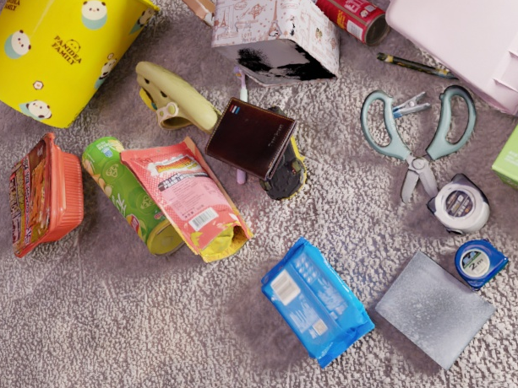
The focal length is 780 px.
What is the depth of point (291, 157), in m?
1.09
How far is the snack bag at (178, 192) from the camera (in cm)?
112.9
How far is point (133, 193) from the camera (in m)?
1.16
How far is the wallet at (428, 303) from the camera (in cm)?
95.7
